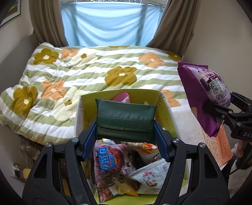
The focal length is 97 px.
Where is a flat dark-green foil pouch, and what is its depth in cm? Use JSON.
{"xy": [126, 120], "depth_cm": 10.8}
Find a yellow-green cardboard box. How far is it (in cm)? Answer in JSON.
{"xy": [167, 110], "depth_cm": 26.3}
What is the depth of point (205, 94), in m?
0.107
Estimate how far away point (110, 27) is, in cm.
106.1
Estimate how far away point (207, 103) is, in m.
0.107
